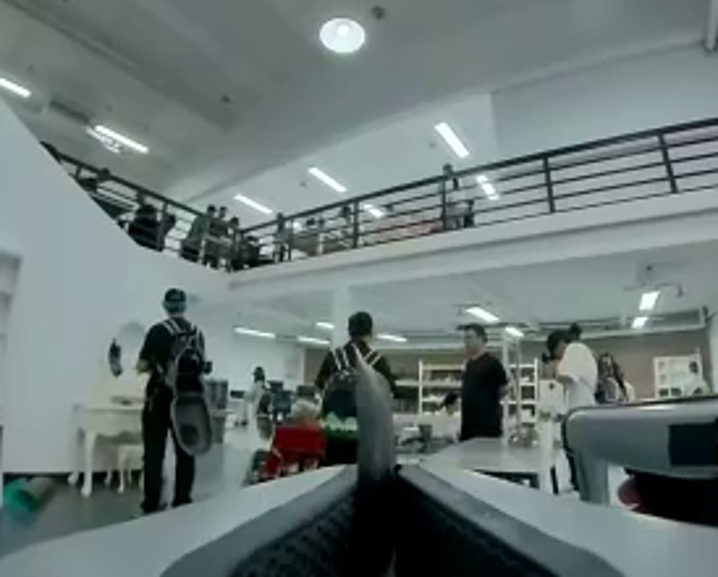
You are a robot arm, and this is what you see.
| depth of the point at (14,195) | 3371mm |
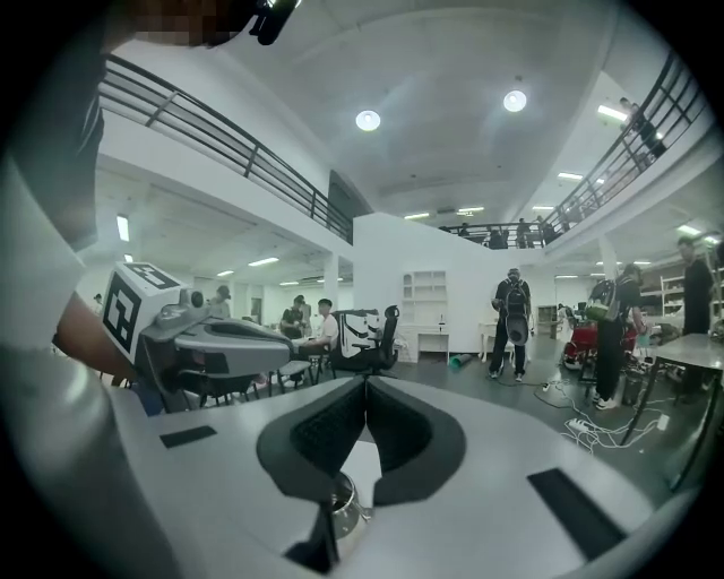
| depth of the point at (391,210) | 9011mm |
